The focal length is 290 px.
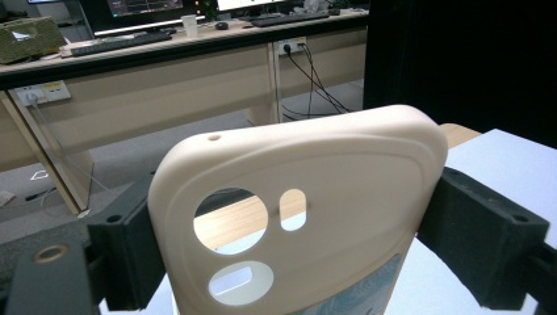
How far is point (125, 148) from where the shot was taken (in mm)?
2023

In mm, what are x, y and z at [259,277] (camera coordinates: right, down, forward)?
(-6, 37, 87)

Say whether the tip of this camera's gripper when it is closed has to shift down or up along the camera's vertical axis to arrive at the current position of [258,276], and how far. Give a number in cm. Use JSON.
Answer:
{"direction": "down", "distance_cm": 2.9}

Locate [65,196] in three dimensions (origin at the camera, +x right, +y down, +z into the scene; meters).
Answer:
(-1.053, 0.190, 1.398)

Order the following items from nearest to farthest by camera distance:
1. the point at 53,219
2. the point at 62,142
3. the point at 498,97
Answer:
1. the point at 498,97
2. the point at 62,142
3. the point at 53,219

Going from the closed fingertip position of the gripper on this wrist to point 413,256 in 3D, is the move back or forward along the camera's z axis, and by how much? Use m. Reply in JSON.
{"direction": "forward", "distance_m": 0.235}

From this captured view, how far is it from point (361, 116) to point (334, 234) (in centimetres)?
3.4

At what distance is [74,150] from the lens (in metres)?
1.344

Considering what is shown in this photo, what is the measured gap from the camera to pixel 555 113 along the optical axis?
921 mm

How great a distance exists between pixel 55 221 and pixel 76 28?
119.33 inches

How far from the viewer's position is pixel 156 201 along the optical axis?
0.067m

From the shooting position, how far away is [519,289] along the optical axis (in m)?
0.068

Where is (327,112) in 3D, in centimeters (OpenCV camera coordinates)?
(39.7, -36.3, 226.4)

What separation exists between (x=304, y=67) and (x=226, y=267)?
172.4 cm

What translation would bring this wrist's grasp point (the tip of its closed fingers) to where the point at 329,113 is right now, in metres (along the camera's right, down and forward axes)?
(0.397, -0.359, 2.148)

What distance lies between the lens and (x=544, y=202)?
40.4 centimetres

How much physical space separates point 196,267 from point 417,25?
4.816 feet

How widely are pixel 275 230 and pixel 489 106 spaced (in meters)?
1.343

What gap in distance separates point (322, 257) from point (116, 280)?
5.4 centimetres

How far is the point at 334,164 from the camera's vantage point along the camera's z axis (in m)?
0.072

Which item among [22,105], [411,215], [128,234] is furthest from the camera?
[22,105]

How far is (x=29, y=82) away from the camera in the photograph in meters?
0.926

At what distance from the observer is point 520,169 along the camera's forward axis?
1.531ft

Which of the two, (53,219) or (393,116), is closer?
(393,116)

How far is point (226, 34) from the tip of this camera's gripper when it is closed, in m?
1.043

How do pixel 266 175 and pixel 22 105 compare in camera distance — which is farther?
pixel 22 105

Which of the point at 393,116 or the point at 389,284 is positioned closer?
the point at 393,116
